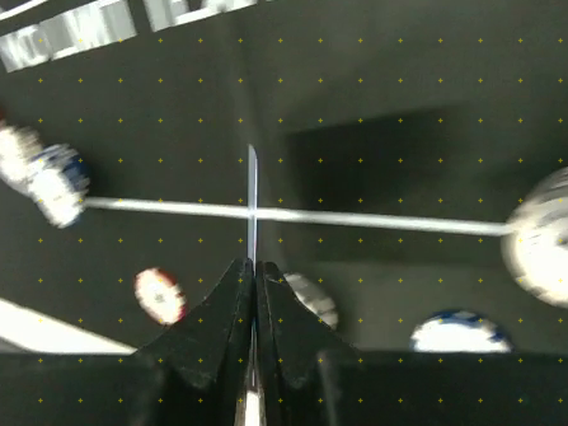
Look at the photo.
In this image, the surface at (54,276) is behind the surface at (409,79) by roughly 10 inches.
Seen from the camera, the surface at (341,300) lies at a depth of 9 inches.
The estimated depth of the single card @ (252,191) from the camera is 9 inches.
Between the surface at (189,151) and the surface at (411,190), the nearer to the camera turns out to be the surface at (411,190).
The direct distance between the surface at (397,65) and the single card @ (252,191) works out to 4 inches.
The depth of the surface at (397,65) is 7 inches.
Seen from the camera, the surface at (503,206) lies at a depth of 7 inches.
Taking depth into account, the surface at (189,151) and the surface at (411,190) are 5 inches apart.
